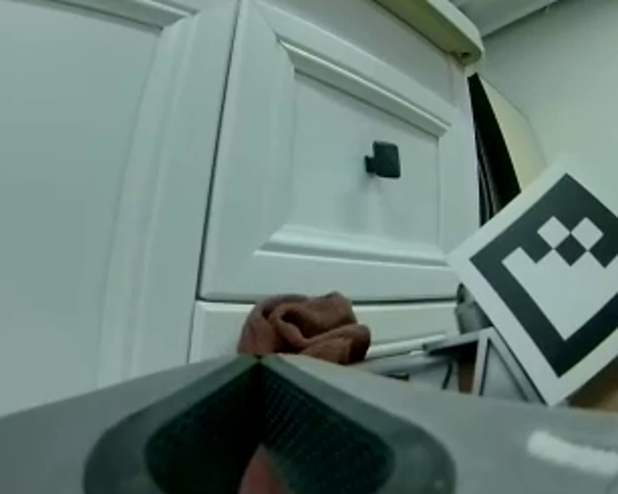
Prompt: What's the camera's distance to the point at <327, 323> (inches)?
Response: Roughly 6.9 inches from the viewpoint.

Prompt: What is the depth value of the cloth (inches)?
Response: Depth: 6.6 inches.

